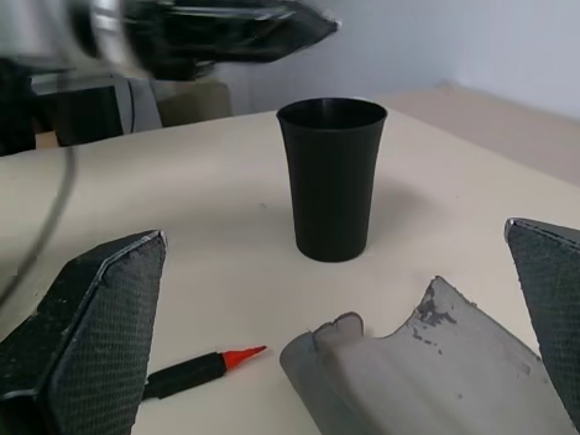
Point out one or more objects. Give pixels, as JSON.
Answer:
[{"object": "cup", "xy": [330, 174]}]

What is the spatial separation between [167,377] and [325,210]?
160mm

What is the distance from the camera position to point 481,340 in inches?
10.78

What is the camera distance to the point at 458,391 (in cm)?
27.3

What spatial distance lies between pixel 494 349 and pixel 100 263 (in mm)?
249

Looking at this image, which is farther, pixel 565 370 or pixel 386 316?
pixel 386 316

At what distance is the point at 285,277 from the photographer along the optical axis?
0.373 metres

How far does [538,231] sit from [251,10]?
0.195m

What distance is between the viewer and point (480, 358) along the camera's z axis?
0.895 feet

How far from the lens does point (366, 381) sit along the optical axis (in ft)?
0.920

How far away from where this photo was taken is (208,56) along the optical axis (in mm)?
255

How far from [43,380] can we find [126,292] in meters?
0.023

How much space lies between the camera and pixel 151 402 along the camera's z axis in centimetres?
27.8

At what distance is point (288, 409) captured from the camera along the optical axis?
0.879 feet

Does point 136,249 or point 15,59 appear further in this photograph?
point 15,59

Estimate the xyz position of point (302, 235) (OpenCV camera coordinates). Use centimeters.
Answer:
(1.0, 1.4, 38.4)

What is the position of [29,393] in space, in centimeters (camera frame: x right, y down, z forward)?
(-3.0, 2.0, 5.5)

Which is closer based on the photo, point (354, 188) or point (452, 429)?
point (452, 429)
